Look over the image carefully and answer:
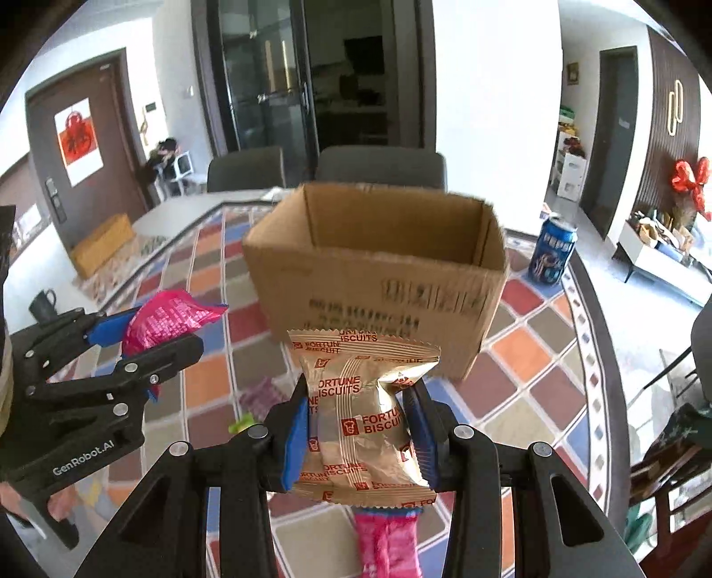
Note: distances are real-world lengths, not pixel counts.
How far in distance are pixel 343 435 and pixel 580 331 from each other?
392mm

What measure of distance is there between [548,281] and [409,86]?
1347 millimetres

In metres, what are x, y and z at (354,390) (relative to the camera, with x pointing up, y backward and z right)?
(-0.031, -0.098, -0.002)

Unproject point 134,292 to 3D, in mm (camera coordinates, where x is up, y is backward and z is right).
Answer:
(29, -450, -492)

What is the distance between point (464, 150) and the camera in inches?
43.52

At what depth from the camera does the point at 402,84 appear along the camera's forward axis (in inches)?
43.96

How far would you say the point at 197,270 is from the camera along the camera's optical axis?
0.47 meters

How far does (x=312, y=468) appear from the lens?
9.2 centimetres

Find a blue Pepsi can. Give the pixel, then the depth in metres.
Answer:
(552,253), 0.335 metres

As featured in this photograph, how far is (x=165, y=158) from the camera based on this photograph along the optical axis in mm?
1472

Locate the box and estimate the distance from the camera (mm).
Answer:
(378, 275), 206 mm

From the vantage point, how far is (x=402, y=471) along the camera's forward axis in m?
0.09

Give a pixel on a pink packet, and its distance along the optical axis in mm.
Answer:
[164,315], 119 mm

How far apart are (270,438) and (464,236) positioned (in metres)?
0.30

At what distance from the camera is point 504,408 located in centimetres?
25.0

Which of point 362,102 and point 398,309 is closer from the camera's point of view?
point 398,309

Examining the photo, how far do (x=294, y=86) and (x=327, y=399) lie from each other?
5.854 feet

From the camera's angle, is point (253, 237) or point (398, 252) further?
point (398, 252)

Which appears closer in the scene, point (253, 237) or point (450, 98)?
point (253, 237)

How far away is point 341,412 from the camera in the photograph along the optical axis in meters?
0.10
